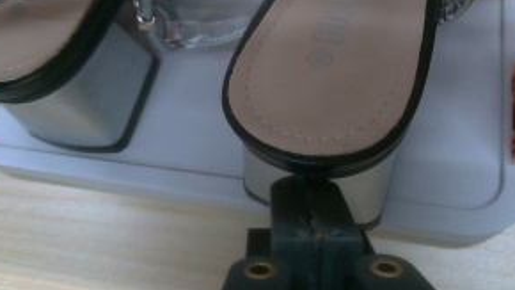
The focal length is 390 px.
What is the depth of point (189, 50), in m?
0.180
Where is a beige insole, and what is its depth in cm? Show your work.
Location: (322, 79)
Edges: (245, 45), (416, 67)
Size in pixels = √((416 − 245)² + (67 − 45)²) = 172 px
Real size ≈ 4.5 cm
Distance from the camera = focal length × real size / size in pixels = 390 × 4.5 / 172 = 10.2 cm
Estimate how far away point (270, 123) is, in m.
0.091
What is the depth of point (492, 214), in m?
0.133
